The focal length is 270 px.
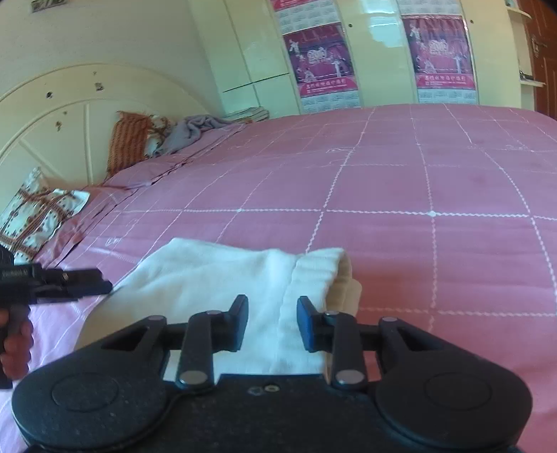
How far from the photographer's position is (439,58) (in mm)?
1140

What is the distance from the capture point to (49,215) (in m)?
0.65

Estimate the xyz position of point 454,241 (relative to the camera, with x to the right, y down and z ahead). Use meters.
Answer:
(0.209, 0.015, 0.268)

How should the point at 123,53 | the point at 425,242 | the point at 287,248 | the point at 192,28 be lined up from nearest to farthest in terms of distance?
the point at 425,242 < the point at 287,248 < the point at 123,53 < the point at 192,28

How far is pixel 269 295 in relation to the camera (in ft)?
0.72

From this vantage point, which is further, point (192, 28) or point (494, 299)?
point (192, 28)

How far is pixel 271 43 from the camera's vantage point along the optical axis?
147.8 cm

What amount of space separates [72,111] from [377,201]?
50.87 inches

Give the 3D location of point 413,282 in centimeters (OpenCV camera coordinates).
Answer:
(13.7, 5.5, 24.3)

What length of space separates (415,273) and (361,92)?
1566 millimetres

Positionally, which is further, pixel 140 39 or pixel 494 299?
pixel 140 39

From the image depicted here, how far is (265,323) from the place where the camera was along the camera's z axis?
0.649 ft

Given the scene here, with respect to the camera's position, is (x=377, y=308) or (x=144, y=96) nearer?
(x=377, y=308)

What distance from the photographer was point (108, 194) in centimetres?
79.7

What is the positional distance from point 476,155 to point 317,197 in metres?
0.36

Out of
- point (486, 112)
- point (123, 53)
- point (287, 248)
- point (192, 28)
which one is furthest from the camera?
point (192, 28)

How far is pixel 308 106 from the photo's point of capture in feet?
5.47

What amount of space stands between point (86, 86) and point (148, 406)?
1441 mm

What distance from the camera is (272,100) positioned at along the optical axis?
173.5 cm

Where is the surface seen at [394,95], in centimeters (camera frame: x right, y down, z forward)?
(71.9, -81.3, 140.4)

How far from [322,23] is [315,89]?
1.534ft

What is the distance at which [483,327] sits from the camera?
17.2cm

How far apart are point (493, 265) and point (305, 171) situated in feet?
1.32
